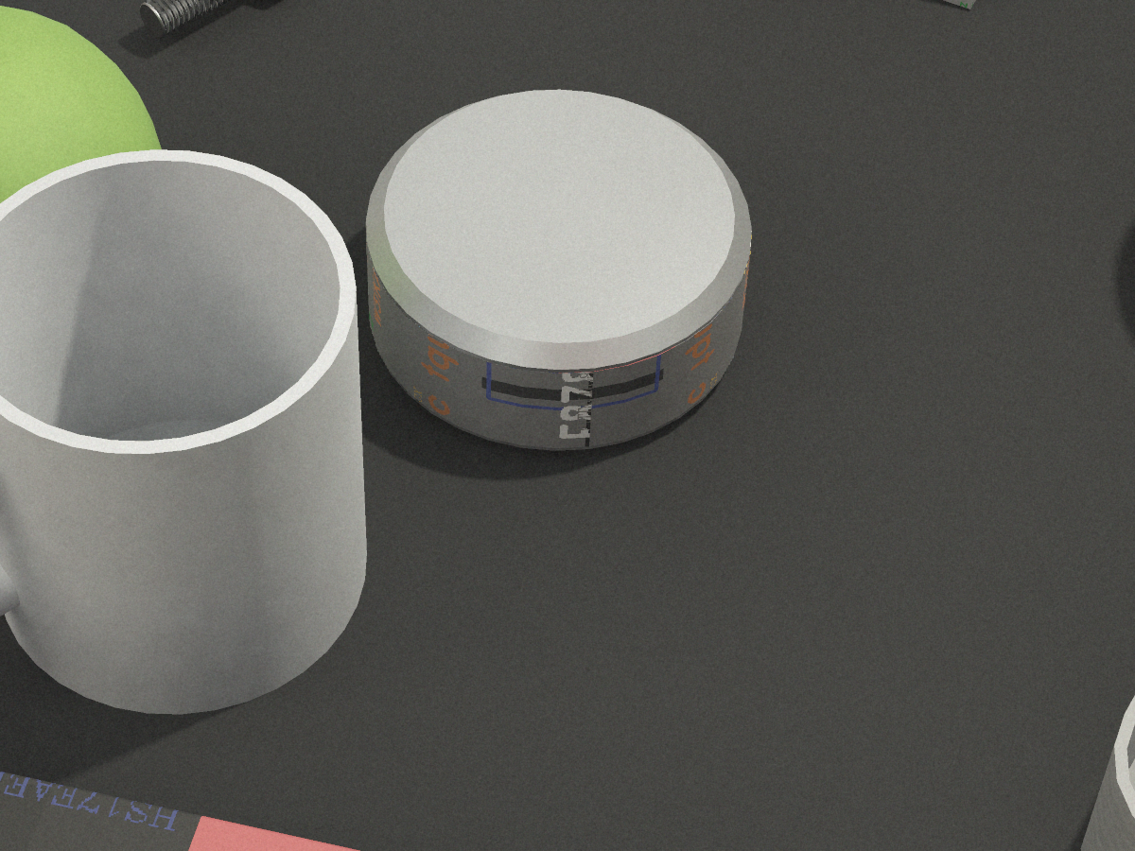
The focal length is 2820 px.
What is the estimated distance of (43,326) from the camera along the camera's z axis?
57.5cm

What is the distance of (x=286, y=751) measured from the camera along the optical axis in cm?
56.8

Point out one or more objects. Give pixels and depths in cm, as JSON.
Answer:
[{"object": "can", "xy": [557, 269], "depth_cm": 60.7}]

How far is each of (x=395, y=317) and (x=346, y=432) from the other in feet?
0.223

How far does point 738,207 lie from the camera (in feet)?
2.040

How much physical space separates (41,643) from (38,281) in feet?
0.240

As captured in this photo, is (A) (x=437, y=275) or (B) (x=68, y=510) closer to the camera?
(B) (x=68, y=510)

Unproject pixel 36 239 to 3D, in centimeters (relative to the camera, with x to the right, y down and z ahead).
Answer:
(-10.5, -3.7, 55.7)

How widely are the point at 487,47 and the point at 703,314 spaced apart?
0.428 ft

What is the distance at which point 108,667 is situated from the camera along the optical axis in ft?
1.844

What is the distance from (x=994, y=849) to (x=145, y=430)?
8.00 inches

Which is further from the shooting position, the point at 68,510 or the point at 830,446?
the point at 830,446

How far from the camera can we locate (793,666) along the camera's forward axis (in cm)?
58.5

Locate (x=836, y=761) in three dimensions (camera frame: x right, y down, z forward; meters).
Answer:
(0.054, 0.068, 0.570)

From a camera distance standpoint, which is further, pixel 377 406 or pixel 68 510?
pixel 377 406

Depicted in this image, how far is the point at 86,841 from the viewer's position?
1.676 feet

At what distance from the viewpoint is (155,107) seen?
68.5 centimetres

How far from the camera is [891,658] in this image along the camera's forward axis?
0.587 meters
